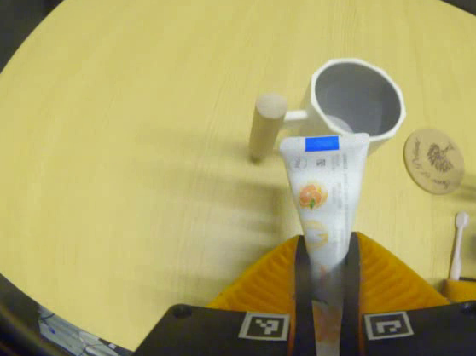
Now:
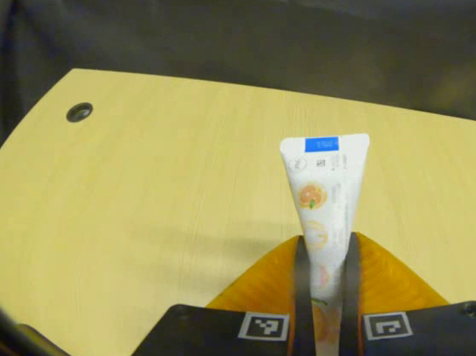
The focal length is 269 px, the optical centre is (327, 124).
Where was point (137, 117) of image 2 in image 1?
out of view
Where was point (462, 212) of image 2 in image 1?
[474, 76]
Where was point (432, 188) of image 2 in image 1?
[450, 52]
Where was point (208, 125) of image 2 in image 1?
out of view
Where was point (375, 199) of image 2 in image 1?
[403, 44]
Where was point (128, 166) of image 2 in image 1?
[198, 2]
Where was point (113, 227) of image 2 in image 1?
[179, 38]
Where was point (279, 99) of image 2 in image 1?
out of view
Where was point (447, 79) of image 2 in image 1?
out of view
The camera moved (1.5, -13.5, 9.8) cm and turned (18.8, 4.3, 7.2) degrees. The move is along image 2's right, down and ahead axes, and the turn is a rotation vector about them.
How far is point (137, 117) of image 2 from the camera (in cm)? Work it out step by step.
Match in image 1: out of view, so can't triangulate
Depth ≈ 37.0 cm
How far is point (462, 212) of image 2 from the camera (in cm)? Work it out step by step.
Match in image 1: (474, 76)
Lens distortion: too large to triangulate
Depth ≈ 35.6 cm
